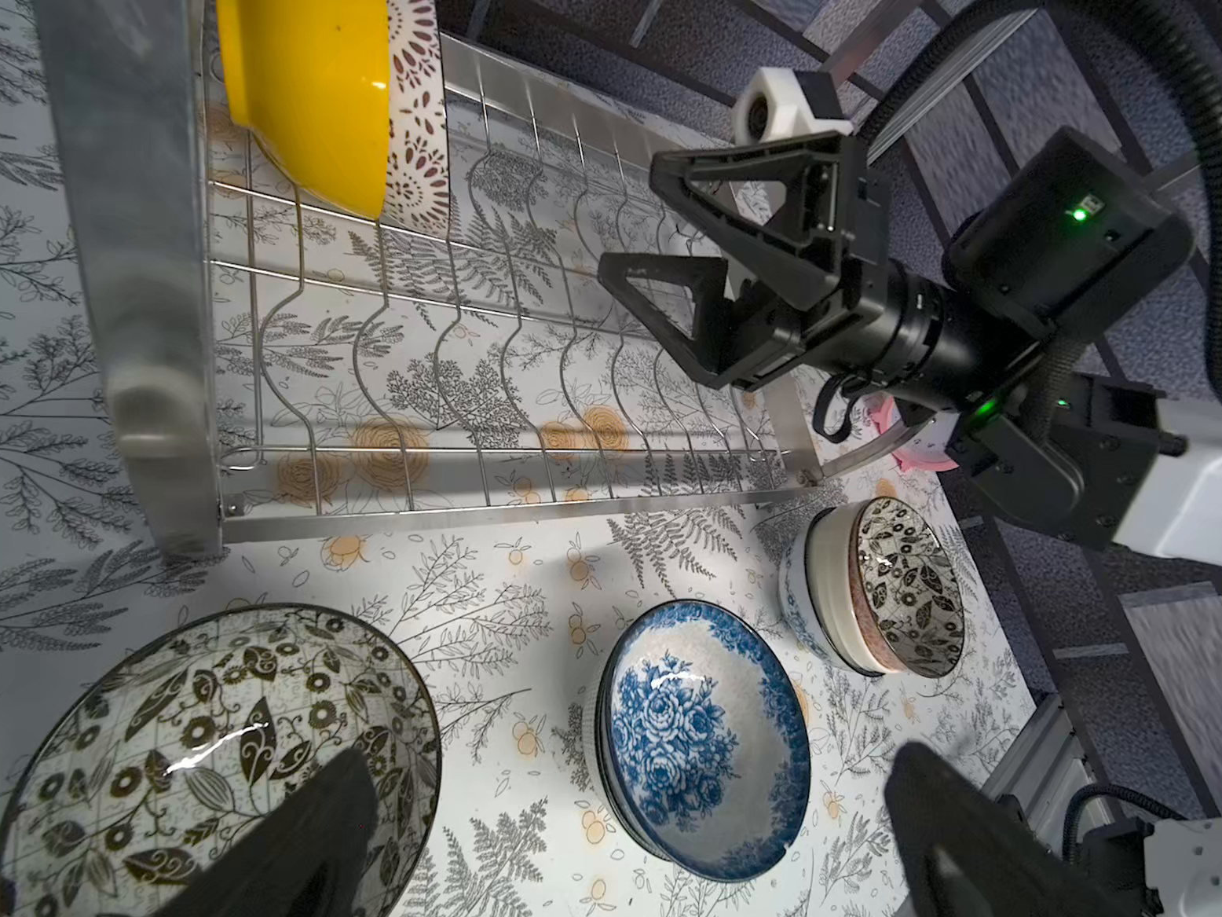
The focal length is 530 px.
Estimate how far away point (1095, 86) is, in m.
0.589
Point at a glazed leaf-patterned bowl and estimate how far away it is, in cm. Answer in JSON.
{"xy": [186, 744], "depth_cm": 19.8}
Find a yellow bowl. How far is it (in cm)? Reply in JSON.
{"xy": [306, 50], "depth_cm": 21.1}
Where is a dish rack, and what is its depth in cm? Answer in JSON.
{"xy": [359, 437], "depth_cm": 28.5}
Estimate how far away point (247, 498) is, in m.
0.247
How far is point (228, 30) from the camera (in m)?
0.212
